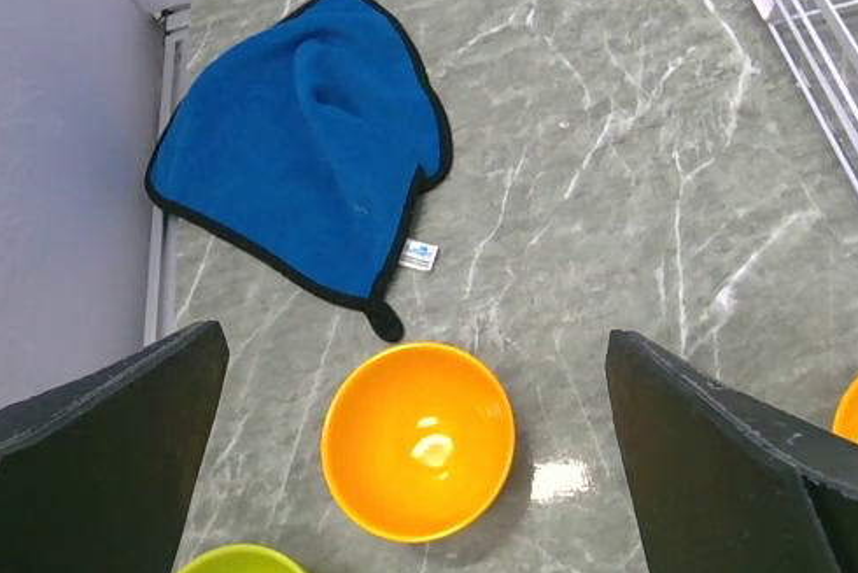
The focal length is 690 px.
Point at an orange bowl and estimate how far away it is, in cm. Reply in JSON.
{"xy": [417, 431], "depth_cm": 42.7}
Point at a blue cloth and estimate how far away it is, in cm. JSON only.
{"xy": [300, 149], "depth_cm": 56.6}
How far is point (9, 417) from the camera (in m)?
0.091
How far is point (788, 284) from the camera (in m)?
0.438
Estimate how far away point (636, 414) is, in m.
0.126
